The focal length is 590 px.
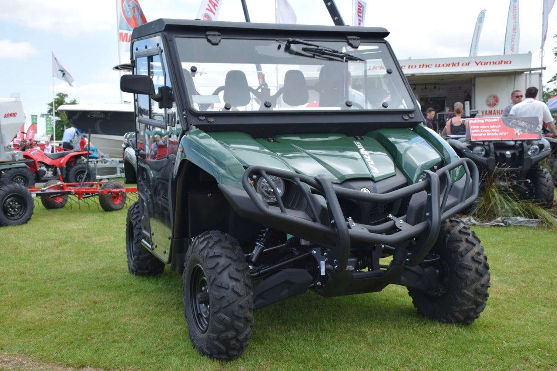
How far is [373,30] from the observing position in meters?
4.86

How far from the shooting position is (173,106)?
4285 mm

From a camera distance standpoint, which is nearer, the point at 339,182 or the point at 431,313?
the point at 339,182

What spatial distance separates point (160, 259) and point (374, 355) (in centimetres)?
197

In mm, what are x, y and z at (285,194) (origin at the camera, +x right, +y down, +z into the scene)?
(41, 56, 3611)

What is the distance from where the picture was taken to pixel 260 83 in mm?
4465

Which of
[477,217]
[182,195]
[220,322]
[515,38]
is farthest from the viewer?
[515,38]

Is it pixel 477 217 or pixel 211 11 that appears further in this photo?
pixel 211 11

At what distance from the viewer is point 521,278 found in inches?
222

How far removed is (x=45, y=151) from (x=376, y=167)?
731 inches

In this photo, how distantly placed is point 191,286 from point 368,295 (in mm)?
1895

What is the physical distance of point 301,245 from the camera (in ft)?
12.7

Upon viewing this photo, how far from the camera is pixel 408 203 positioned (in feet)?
12.0

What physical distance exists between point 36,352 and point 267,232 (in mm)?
1762

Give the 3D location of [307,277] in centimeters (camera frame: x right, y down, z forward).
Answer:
(18, 57, 369)

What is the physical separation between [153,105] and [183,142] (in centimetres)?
107

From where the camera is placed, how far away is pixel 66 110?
18.8m

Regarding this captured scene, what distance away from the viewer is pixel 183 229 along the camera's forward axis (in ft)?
14.5

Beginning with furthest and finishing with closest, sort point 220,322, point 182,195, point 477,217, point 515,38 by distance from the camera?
point 515,38 > point 477,217 > point 182,195 > point 220,322

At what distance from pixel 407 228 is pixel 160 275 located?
11.0 ft

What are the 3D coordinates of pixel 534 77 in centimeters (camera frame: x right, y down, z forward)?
(865, -366, 1998)

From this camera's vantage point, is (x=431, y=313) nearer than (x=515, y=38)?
Yes

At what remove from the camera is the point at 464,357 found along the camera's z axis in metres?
3.76
